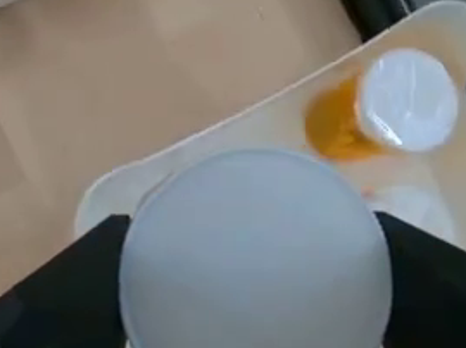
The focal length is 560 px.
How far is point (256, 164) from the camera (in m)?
0.09
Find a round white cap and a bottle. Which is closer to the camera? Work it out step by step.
Round white cap: at (254, 273), depth ≈ 8.9 cm
Bottle: at (389, 109), depth ≈ 23.2 cm
Compare the depths: 8.9 < 23.2
Closer to the camera: round white cap
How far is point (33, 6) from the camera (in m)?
0.28
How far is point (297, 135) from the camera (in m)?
0.29
